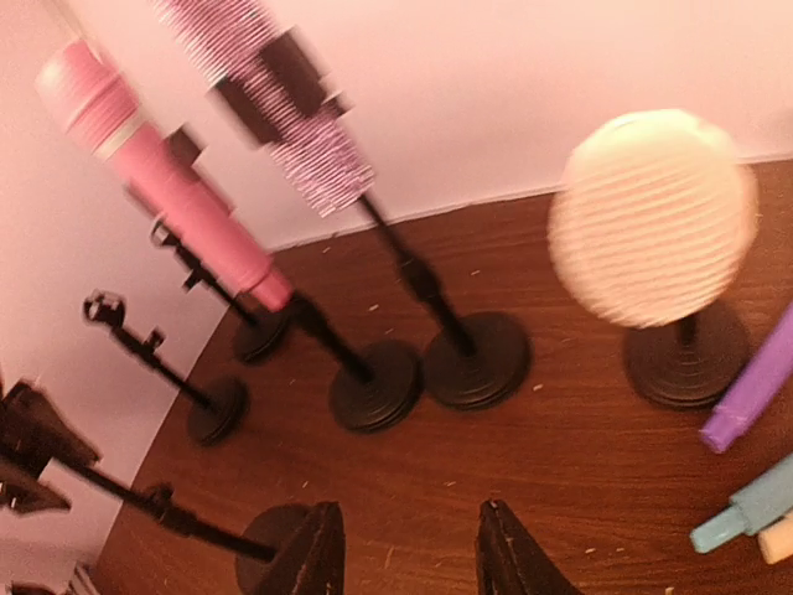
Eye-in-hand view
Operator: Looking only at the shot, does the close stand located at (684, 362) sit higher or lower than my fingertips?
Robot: higher
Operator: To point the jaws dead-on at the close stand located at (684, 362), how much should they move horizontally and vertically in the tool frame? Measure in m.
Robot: right 0.219 / down 0.072
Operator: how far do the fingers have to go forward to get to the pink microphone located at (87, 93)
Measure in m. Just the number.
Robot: 0.130
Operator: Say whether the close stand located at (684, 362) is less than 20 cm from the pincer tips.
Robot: no
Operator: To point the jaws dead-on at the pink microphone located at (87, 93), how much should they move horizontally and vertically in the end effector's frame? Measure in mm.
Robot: left 171 / up 120
